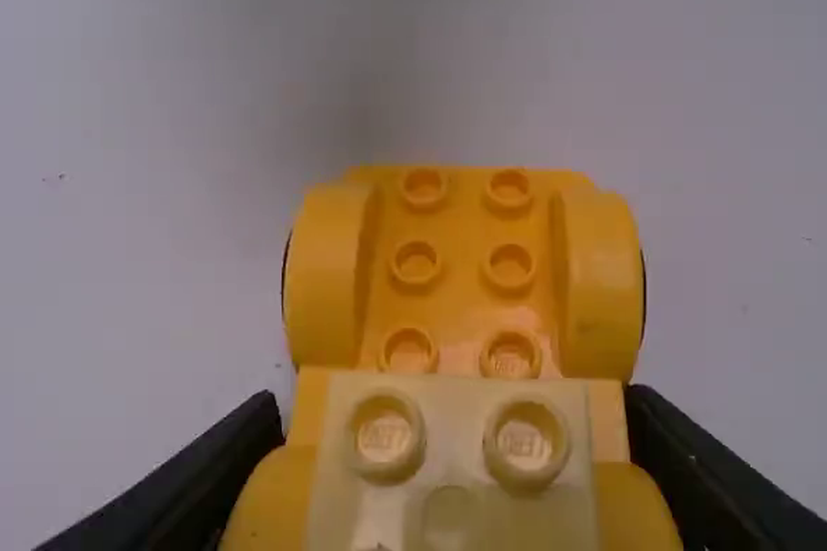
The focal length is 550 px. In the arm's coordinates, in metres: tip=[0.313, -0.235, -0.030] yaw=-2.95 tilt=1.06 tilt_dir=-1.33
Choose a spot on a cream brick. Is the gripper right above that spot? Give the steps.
Cream brick: pixel (445, 514)
Where the gripper would land: (452, 419)
Error right in the image ≈ 0.001 m
Error up in the image ≈ -0.017 m
Image right, in the arm's axes = (cos(yaw), sin(yaw)) = (cos(-2.95), sin(-2.95)) = (-0.982, -0.190)
Image up, in the arm's axes = (-sin(yaw), cos(yaw)) = (0.190, -0.982)
Move = error right × image right + error up × image up = 0.001 × (-0.982, -0.190) + (-0.017) × (0.190, -0.982) = (-0.004, 0.017) m
New position = tip + move = (0.313, -0.235) + (-0.004, 0.017) = (0.309, -0.218) m
Length of the move = √((-0.004)² + 0.017²) = 0.017 m
Lined up (within 0.02 m)? 0.017 < 0.02, so yes
